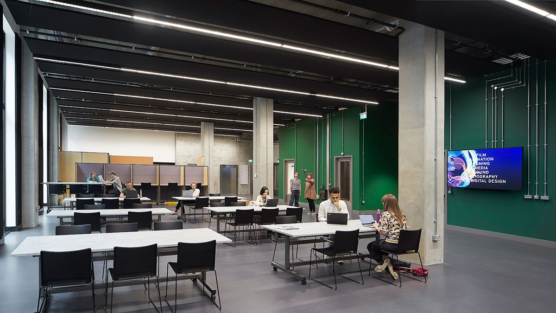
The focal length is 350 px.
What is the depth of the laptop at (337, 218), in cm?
603.5
